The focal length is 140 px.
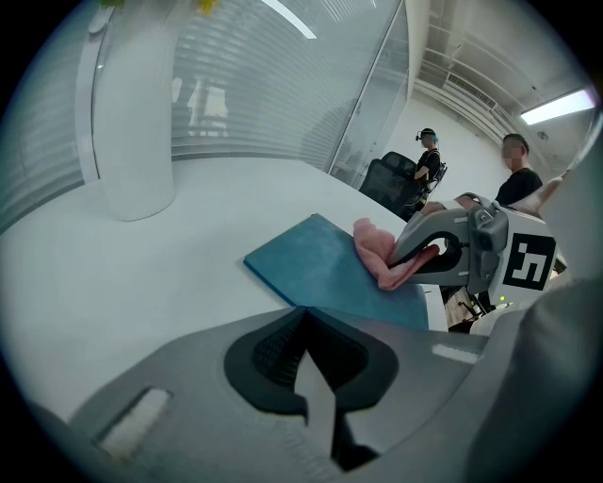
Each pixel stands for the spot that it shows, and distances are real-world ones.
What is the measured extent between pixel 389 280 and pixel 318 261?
0.088 m

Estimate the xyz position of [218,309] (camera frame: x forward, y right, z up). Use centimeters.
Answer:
(9.8, -6.5, -5.6)

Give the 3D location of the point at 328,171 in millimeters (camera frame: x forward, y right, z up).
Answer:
(991, 214, 509)

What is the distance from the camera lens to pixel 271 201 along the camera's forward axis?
0.833ft

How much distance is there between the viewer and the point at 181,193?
18.2cm

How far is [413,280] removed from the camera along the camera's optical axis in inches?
6.22

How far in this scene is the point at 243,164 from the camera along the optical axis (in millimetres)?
365

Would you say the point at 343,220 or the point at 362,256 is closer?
the point at 362,256

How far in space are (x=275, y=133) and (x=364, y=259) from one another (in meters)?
0.554

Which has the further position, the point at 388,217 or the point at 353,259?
the point at 388,217

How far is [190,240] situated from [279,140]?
0.550 metres

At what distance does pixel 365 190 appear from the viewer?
99.8 centimetres

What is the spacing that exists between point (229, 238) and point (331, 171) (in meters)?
1.067

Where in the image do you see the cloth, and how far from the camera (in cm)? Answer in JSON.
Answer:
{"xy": [377, 250], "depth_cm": 18.3}

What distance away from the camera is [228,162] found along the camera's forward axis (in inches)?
13.57

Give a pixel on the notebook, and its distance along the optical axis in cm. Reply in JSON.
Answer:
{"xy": [320, 264], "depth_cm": 16.3}

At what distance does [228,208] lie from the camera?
7.70 inches

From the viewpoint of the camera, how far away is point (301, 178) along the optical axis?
427mm

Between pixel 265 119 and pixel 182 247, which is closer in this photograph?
pixel 182 247
